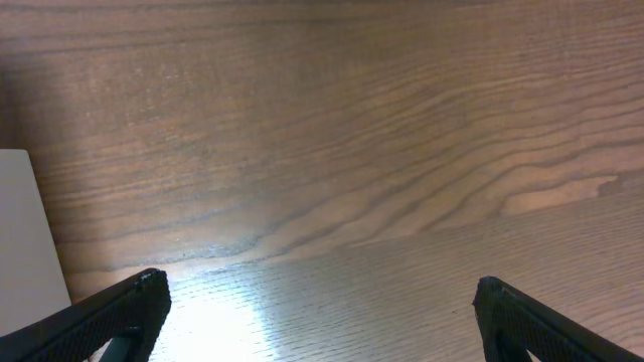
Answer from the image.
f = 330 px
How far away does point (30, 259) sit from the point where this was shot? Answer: 0.237 meters
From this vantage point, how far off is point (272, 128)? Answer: 0.271 meters
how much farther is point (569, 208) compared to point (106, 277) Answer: 0.043 meters
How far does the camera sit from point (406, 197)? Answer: 0.289 meters
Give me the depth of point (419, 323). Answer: 0.299 meters
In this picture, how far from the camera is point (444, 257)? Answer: 0.297 meters
